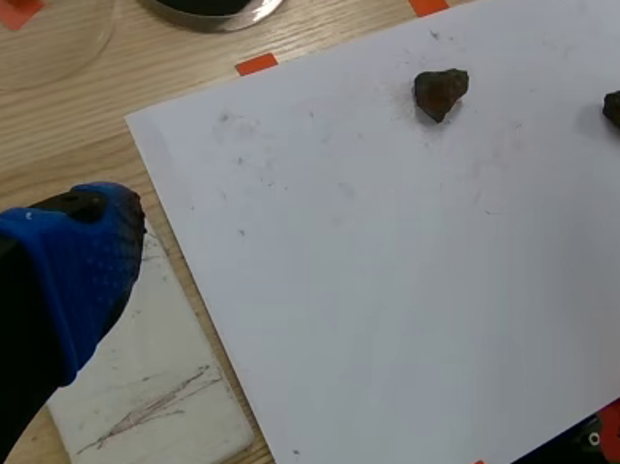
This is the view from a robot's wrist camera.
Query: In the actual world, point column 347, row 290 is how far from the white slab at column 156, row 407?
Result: Estimated: 9.2 cm.
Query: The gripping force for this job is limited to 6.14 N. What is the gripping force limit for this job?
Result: The gripping force limit is 6.14 N.
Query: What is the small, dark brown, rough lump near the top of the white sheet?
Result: A small rock
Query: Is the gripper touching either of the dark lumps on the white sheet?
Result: No, the gripper is not touching either of the dark lumps on the sheet.
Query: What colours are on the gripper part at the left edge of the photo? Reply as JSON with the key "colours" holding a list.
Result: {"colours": ["blue", "black"]}
